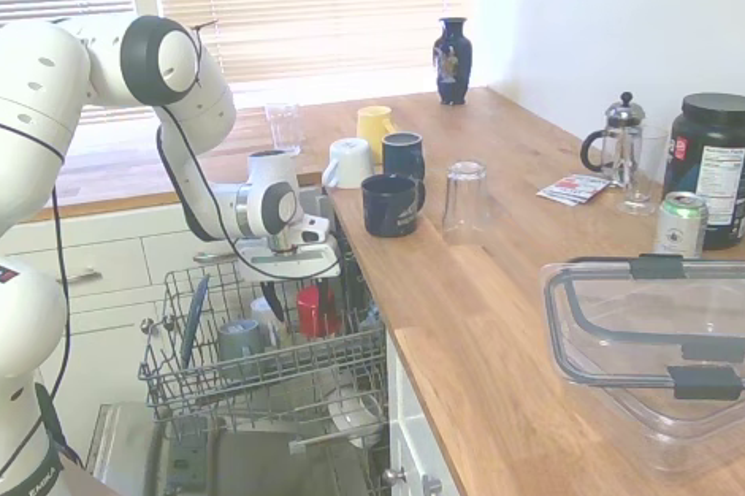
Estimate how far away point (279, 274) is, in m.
1.195
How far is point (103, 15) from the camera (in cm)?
72.5
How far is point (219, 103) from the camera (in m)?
0.865
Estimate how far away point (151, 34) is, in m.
0.676
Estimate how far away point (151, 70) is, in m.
0.676
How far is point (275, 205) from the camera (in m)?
1.032
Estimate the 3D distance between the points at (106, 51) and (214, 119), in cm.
20.5
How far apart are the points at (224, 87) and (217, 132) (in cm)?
6.5
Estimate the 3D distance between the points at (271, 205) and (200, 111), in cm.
23.6
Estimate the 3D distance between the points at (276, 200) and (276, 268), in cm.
20.6
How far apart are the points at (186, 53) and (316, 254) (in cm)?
55.5
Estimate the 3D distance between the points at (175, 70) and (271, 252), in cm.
55.0
